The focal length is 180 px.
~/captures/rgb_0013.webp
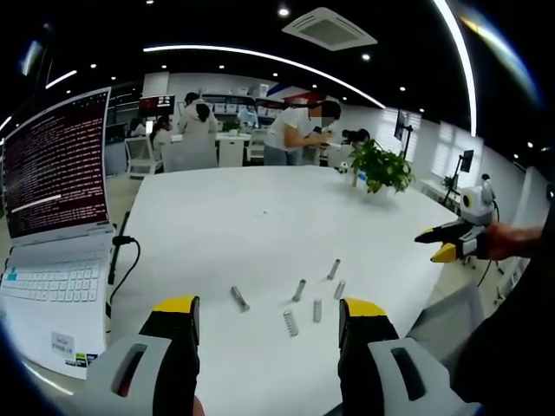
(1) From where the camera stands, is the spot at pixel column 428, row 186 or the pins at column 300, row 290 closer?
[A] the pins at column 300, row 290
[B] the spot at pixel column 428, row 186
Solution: [A]
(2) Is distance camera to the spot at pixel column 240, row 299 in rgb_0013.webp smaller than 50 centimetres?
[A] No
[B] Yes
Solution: [B]
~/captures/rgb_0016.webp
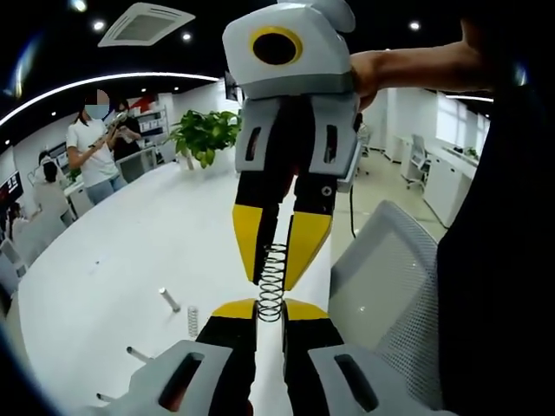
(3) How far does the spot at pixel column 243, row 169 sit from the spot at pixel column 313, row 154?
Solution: 5 centimetres
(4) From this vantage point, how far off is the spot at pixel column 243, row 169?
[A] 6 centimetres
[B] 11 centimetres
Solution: [B]
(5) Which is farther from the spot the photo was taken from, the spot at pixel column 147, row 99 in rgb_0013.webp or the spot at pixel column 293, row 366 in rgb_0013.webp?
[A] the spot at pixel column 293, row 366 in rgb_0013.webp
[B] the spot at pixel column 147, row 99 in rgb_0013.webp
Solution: [B]
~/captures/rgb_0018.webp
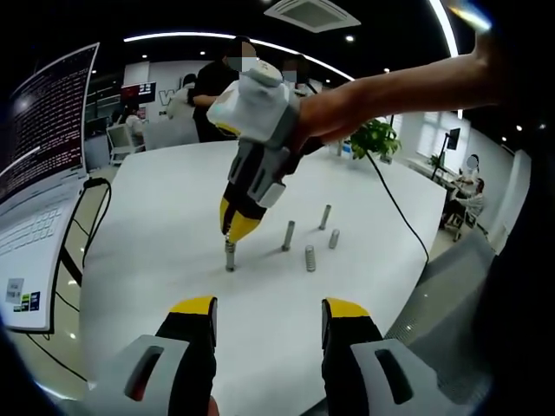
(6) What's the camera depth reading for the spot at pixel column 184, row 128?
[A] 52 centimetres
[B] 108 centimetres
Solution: [B]
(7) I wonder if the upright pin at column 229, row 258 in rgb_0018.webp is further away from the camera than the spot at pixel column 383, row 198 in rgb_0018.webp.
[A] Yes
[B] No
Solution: [B]
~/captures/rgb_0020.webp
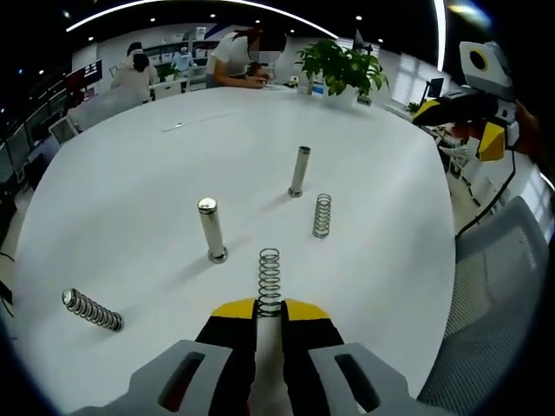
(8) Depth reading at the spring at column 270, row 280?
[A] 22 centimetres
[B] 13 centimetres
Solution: [B]
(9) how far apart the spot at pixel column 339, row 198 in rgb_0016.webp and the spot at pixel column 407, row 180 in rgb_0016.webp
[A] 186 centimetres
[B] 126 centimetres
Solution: [A]
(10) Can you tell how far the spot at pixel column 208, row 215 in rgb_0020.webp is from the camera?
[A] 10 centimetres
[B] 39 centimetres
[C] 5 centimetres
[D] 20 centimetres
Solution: [A]
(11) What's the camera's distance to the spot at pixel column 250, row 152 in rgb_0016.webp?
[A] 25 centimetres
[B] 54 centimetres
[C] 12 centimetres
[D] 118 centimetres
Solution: [C]
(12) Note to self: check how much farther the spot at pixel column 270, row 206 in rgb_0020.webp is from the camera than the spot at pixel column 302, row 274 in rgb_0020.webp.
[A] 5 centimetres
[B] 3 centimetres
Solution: [A]
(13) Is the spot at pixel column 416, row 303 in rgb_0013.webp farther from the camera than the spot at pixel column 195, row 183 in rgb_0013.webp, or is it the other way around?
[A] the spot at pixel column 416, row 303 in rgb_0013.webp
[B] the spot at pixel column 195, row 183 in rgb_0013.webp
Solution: [B]
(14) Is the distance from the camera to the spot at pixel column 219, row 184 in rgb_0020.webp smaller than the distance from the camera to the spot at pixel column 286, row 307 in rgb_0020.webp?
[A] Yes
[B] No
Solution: [B]
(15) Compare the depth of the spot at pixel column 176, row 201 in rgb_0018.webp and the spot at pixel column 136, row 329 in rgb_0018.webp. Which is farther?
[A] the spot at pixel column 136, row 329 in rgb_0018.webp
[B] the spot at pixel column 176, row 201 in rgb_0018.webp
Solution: [B]
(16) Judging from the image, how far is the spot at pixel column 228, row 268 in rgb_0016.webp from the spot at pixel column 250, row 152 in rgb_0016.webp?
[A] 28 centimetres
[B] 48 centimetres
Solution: [A]
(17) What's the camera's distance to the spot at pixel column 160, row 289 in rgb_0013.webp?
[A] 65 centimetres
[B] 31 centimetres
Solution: [B]
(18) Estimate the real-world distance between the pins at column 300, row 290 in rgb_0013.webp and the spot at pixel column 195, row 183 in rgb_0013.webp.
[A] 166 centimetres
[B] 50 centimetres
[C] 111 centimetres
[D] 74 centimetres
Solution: [D]
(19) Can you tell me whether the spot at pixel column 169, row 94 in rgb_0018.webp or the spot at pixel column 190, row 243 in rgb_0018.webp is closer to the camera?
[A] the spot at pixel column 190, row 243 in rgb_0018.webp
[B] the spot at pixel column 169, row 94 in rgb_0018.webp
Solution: [A]
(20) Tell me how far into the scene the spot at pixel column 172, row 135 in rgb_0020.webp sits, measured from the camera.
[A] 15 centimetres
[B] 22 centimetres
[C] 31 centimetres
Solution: [C]
